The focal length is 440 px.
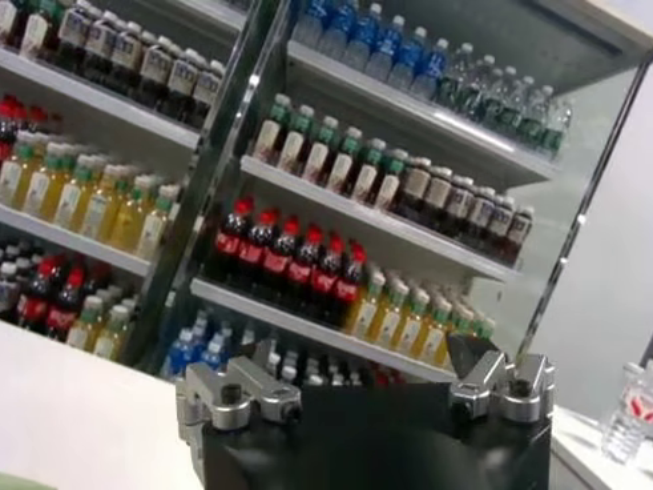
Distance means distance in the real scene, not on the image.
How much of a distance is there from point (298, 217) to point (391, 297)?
42.4 centimetres

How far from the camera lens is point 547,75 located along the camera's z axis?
140.1cm

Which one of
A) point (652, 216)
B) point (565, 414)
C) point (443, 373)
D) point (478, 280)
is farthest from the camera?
point (652, 216)

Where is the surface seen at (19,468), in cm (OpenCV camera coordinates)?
(-20.9, 15.2, 30.8)

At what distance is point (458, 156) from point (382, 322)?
2.112 feet

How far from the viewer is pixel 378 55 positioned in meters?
1.244

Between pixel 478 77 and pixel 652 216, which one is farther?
pixel 652 216

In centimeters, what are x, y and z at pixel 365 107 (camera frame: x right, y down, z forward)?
(12.2, -42.9, 137.7)

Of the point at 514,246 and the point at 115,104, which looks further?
the point at 514,246

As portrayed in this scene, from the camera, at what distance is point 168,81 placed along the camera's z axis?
1.192 meters

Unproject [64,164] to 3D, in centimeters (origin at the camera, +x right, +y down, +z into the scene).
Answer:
(-68.4, -21.0, 118.8)

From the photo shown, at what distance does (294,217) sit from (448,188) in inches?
19.66

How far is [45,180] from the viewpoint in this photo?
116.1 centimetres

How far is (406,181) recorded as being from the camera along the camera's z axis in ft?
4.165

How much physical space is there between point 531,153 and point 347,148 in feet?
1.823

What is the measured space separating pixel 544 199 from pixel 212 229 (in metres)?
0.997

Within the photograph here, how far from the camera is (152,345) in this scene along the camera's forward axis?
115.4 centimetres

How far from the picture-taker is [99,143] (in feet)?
4.779

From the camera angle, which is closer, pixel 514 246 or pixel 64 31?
pixel 64 31

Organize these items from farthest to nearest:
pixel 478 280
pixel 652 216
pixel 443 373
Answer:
pixel 652 216
pixel 478 280
pixel 443 373

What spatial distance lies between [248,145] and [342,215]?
41.8 centimetres

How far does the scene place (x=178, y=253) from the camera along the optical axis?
1117 mm

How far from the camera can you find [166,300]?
1.135m
